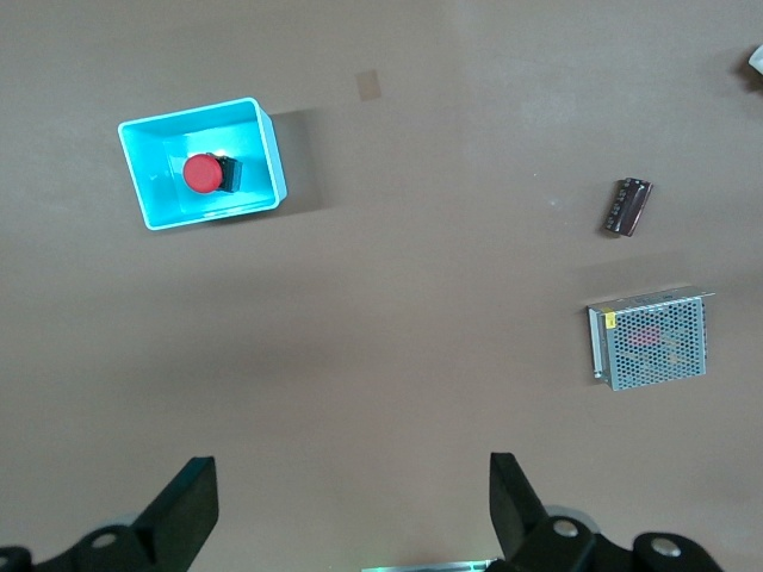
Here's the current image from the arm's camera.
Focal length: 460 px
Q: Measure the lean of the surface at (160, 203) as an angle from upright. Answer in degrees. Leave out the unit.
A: 5
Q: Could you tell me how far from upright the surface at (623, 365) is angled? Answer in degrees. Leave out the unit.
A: 87
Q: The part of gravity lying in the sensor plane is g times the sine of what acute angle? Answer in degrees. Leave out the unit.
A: 13
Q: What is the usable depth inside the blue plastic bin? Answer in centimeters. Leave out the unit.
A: 6.7
